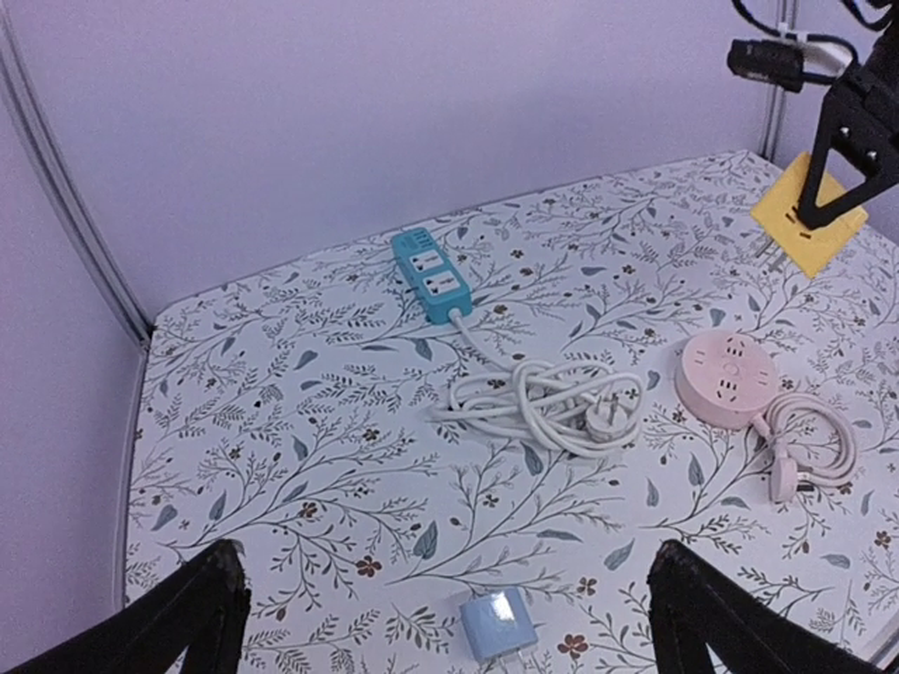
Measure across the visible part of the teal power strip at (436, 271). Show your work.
Actual size ~ 5.5 cm
Edge pixels: (411, 286), (451, 263)
Size in the image = sqrt((451 - 411)**2 + (286 - 263)**2) = 46 px
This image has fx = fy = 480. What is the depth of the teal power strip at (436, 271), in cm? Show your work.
Distance = focal length * actual size / size in the image = 480 * 5.5 / 46 = 57.4 cm
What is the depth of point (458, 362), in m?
0.479
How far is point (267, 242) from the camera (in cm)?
62.8
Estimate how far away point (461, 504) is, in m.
0.365
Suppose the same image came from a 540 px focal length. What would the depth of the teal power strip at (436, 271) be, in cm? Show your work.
Distance = focal length * actual size / size in the image = 540 * 5.5 / 46 = 64.6 cm
